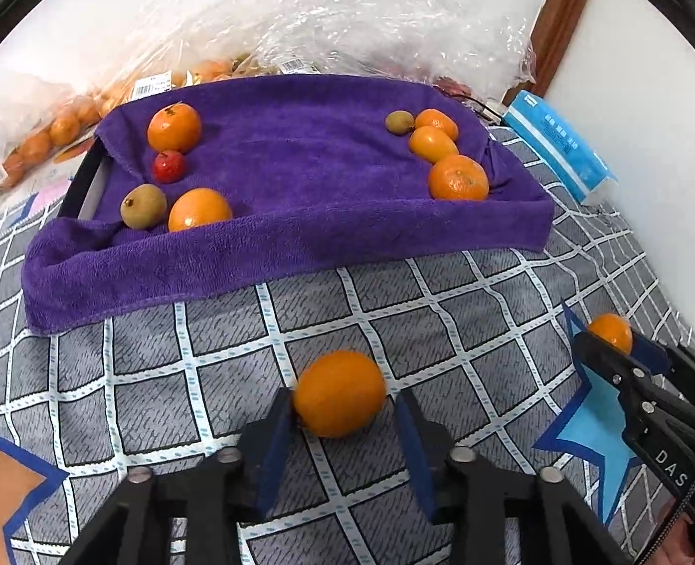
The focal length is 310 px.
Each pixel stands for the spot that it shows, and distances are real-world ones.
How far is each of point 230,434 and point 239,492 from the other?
52mm

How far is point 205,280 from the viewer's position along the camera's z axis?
13.1cm

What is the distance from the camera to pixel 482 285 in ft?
0.58

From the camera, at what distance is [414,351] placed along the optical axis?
0.470ft

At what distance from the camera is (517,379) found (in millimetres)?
143

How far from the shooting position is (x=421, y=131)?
0.22m

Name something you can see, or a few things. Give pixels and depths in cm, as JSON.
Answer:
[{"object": "purple towel", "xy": [300, 182], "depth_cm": 19.2}, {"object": "loose orange", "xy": [339, 394], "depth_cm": 10.0}]

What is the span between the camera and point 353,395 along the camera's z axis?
0.10m

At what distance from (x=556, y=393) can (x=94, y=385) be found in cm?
24.6

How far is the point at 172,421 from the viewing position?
0.338 feet

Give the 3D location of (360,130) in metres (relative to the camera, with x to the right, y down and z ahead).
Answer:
(0.012, -0.134, 0.246)

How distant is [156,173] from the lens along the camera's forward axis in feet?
0.55

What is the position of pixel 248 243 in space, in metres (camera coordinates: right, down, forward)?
(-0.043, -0.018, 0.128)

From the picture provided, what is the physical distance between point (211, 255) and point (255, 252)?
0.02 m

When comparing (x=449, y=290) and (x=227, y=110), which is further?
(x=227, y=110)

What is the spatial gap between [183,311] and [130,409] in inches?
2.11

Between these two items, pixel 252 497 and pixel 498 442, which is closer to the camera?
pixel 252 497

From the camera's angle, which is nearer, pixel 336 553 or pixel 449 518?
pixel 449 518
